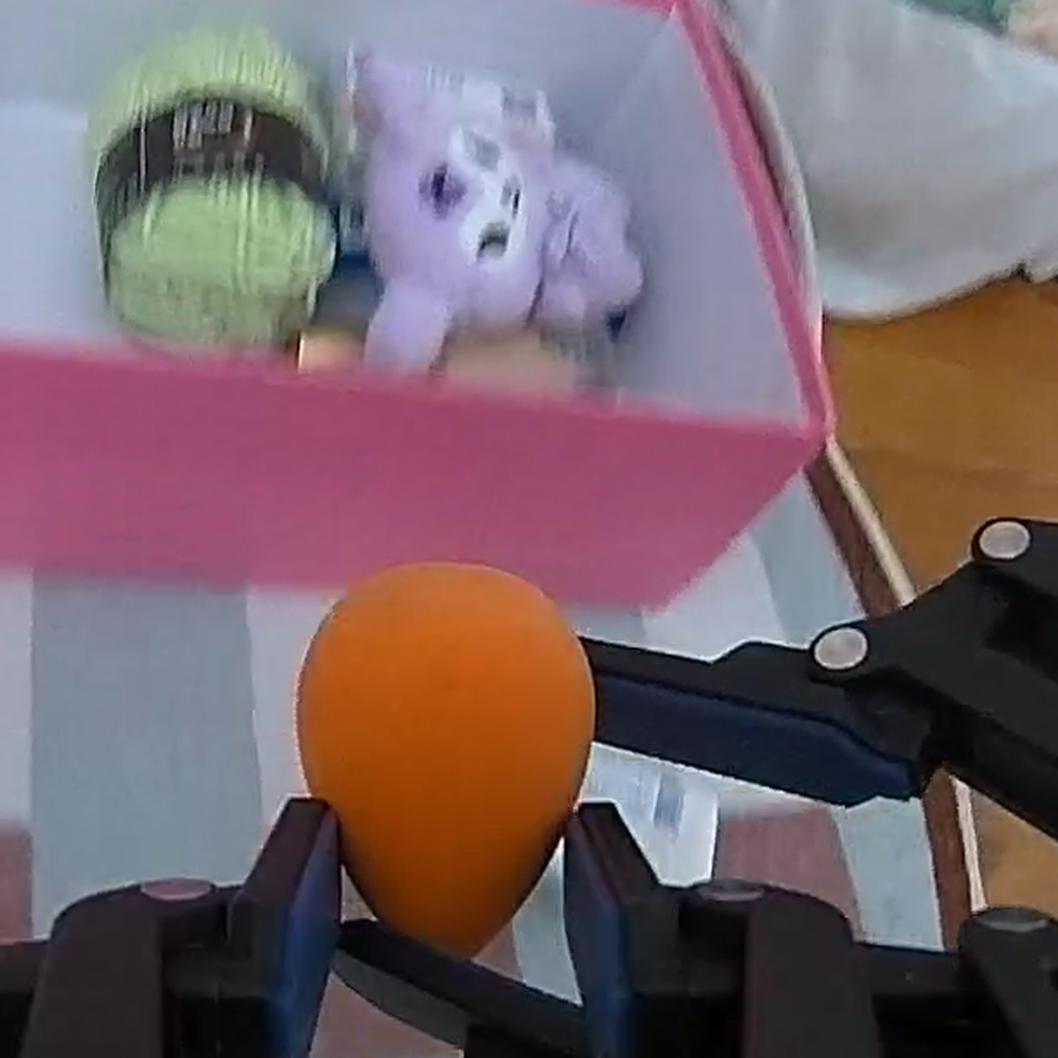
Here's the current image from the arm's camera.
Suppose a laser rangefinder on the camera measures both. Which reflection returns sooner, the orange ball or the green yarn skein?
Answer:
The orange ball.
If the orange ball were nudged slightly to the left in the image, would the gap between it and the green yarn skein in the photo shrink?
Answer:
Yes.
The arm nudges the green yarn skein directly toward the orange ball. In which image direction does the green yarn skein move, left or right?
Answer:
Right.
